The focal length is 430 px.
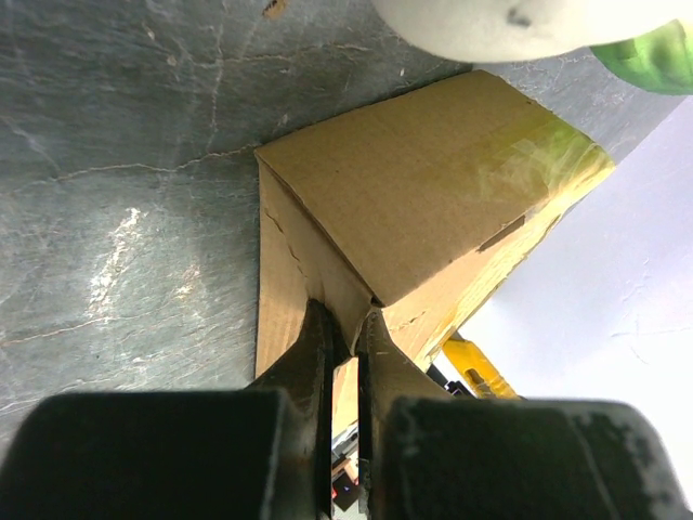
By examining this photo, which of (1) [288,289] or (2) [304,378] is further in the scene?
(1) [288,289]

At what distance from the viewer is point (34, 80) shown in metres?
0.063

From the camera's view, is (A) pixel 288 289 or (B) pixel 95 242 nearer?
(B) pixel 95 242

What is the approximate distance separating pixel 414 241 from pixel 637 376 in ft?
2.454

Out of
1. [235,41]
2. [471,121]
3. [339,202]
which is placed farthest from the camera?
[471,121]

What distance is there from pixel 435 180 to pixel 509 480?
0.087 metres

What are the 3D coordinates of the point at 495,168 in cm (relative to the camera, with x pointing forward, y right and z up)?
(11.4, 3.8, 2.5)

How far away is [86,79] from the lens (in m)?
0.067

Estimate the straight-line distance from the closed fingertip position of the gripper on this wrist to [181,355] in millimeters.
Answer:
66

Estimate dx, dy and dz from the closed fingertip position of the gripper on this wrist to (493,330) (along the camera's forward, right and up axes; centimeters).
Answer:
(65.1, 26.7, -11.3)

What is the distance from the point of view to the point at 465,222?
0.104 metres

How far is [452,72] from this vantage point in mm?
137

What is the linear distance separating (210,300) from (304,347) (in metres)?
0.056

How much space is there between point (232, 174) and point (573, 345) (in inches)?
29.82

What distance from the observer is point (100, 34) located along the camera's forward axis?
64mm

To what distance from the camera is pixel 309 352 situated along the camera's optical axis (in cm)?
10.0

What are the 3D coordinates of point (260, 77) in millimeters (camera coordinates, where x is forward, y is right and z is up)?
(89, -20, 39)

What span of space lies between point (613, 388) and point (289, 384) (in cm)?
77.6

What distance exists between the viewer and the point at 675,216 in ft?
2.045

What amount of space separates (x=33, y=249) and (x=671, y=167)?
0.766 meters

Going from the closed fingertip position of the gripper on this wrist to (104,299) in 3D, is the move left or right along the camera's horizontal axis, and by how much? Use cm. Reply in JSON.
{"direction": "left", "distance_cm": 6.2}

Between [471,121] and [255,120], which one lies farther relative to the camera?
[471,121]

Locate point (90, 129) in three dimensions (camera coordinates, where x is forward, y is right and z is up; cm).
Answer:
(7.4, -4.6, 2.3)

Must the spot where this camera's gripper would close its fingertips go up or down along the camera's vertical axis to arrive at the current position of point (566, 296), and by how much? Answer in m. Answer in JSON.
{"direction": "down", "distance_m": 0.041}

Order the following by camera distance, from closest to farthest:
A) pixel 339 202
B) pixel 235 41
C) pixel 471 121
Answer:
1. pixel 235 41
2. pixel 339 202
3. pixel 471 121

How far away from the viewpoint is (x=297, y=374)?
88 mm

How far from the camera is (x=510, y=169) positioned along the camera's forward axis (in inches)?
4.51
